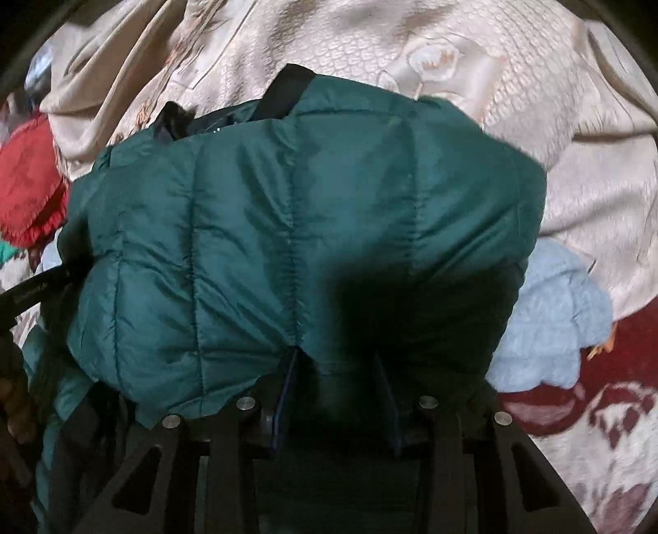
Q: Tell me the distance between the camera and the jacket at <288, 226>. Answer in a sentence.
A: Measured from the camera, the jacket at <288, 226> is 12.2 cm away.
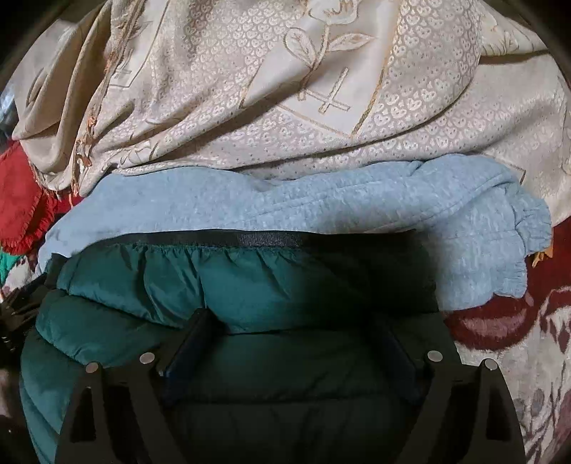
Q: Tell me the distance between the camera and the beige cloth at <286, 89>. Answer in a sentence.
A: Measured from the camera, the beige cloth at <286, 89> is 14.9 cm away.
